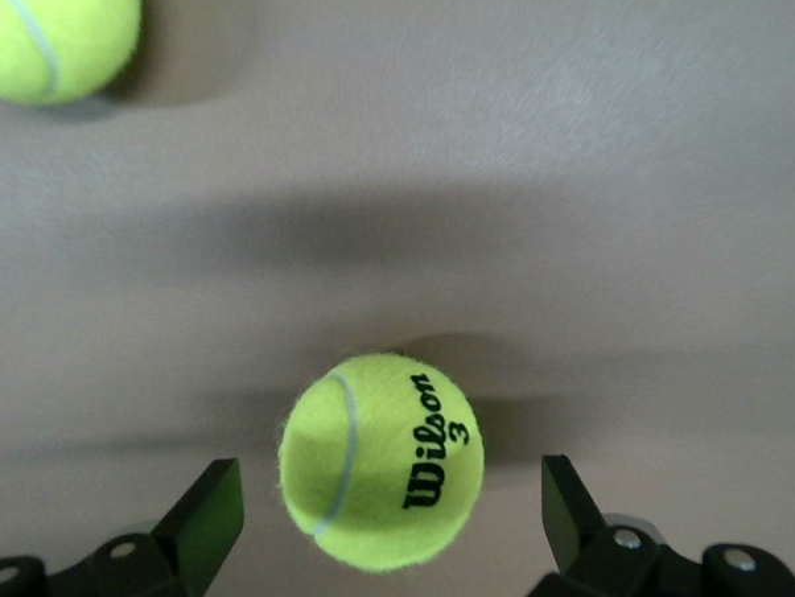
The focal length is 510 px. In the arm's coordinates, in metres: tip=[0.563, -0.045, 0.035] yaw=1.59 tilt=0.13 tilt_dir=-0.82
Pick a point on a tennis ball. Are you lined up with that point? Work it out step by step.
Tennis ball: pixel (383, 451)
Going straight down, the gripper lands at: (392, 468)
Error right in the picture ≈ 0.000 m
Error up in the picture ≈ 0.015 m
Picture right, in the arm's axes = (cos(yaw), sin(yaw)) = (cos(1.59), sin(1.59)) = (-0.019, 1.000)
Picture up, in the arm's axes = (-sin(yaw), cos(yaw)) = (-1.000, -0.019)
Move = error right × picture right + error up × picture up = 0.000 × (-0.019, 1.000) + 0.015 × (-1.000, -0.019) = (-0.015, 0.000) m
Goal = tip + move = (0.563, -0.045) + (-0.015, 0.000) = (0.548, -0.045) m
Distance to move = √((-0.015)² + 0.000²) = 0.015 m
Lined up (within 0.02 m)? 0.015 < 0.02, so yes
